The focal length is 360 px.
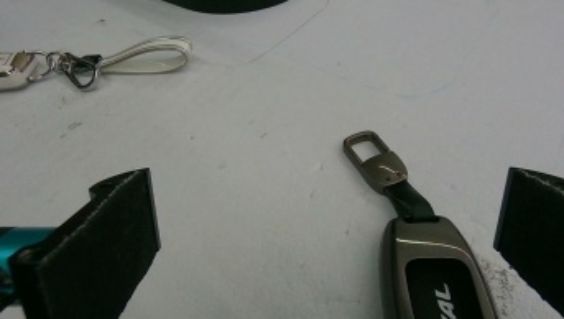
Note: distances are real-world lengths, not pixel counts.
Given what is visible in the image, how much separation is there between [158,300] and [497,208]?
6.57 inches

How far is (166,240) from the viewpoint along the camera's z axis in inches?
6.89

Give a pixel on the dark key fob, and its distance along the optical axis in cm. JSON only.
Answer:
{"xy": [441, 298], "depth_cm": 13.6}

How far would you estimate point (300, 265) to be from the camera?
0.162 meters

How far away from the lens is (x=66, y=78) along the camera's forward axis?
10.80 inches

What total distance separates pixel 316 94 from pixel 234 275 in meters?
0.133

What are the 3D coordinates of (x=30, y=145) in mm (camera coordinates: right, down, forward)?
(-159, -9, 227)

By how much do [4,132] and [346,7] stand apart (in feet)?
0.920

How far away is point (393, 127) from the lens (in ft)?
0.710

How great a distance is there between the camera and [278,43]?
28.6 cm

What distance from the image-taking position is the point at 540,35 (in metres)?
0.272

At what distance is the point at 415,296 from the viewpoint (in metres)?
0.136

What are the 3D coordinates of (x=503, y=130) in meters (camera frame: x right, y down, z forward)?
(0.132, -0.017, 0.209)

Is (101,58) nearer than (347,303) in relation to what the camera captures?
No

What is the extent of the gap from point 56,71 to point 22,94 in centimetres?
3.0

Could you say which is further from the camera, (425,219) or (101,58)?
(101,58)

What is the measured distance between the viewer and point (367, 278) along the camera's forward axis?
6.14 inches

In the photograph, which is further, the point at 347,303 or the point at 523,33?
the point at 523,33
